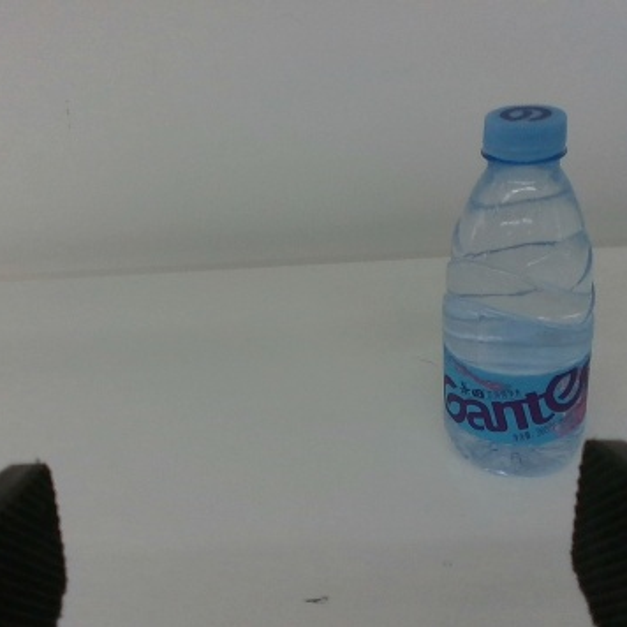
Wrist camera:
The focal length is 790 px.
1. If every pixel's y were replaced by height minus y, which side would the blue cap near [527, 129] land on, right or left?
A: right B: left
A
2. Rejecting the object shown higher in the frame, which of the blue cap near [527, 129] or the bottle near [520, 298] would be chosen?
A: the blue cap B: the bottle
B
